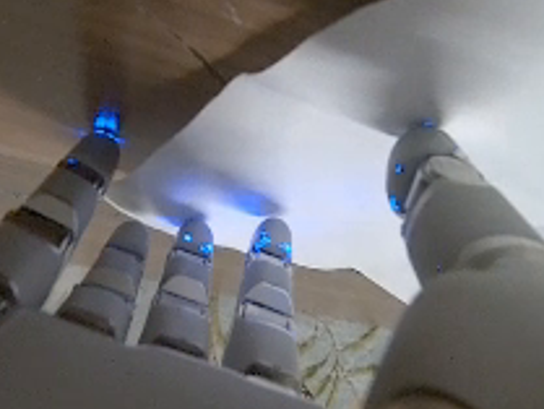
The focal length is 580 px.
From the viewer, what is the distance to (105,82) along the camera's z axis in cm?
15.1

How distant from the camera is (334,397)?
64.9cm

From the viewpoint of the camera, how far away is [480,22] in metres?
0.106

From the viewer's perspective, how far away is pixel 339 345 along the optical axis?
659 mm

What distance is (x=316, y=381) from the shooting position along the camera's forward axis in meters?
0.642

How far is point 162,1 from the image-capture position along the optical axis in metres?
0.114

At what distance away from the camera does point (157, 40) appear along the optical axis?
12.8 cm
